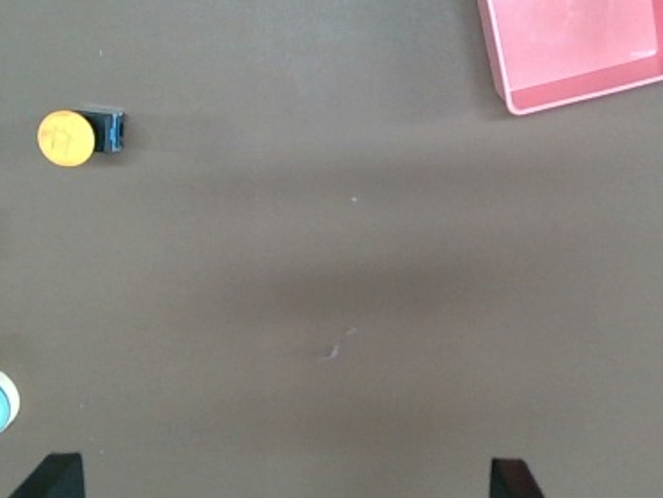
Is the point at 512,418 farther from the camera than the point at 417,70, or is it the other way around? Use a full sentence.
Of the point at 512,418 and the point at 417,70, the one farther from the camera is the point at 512,418.

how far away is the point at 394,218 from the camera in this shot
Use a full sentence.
The camera is separated from the point at 394,218 by 56.8 cm.

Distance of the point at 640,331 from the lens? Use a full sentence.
In this image, the depth of the point at 640,331 is roughly 59.1 cm.

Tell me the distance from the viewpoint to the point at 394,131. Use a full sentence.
From the look of it, the point at 394,131 is 54.8 cm from the camera.

